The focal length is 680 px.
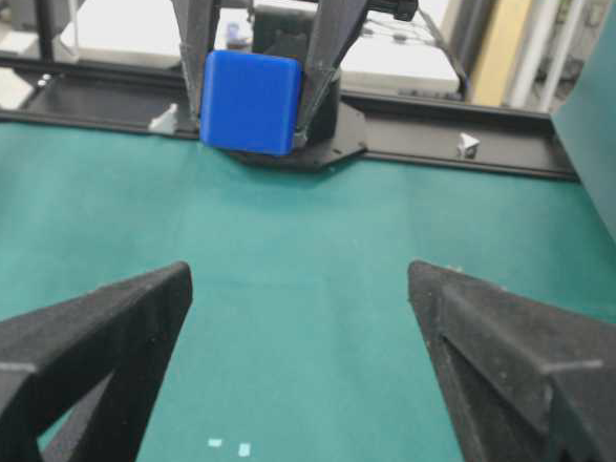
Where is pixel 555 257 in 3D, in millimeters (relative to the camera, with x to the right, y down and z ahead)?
(249, 27, 685)

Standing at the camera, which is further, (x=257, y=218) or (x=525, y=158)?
(x=525, y=158)

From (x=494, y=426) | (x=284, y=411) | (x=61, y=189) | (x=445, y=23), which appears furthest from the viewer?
(x=445, y=23)

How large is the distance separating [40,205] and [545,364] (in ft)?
1.995

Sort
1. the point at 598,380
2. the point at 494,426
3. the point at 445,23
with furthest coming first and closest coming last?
1. the point at 445,23
2. the point at 494,426
3. the point at 598,380

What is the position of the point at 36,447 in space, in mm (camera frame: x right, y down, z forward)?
(-34, 27, 85)

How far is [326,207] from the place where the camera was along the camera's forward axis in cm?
69.6

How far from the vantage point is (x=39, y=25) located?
843 millimetres

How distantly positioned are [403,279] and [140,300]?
1.685ft

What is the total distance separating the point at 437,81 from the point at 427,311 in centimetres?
100.8

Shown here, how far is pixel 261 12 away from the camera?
709 millimetres

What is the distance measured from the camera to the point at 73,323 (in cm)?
10.6

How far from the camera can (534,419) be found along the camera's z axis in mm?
91

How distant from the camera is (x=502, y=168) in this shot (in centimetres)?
79.6

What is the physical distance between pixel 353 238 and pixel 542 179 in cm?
28.5

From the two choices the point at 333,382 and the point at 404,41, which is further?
the point at 404,41

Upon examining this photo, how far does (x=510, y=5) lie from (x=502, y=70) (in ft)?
0.653

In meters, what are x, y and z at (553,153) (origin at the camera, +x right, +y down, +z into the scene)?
(0.312, -0.098, 0.867)

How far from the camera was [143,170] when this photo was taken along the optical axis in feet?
2.309

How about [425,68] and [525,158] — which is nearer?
[525,158]

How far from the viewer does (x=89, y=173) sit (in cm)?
68.5

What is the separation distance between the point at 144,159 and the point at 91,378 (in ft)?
2.112

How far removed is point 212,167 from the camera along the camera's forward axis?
28.66 inches
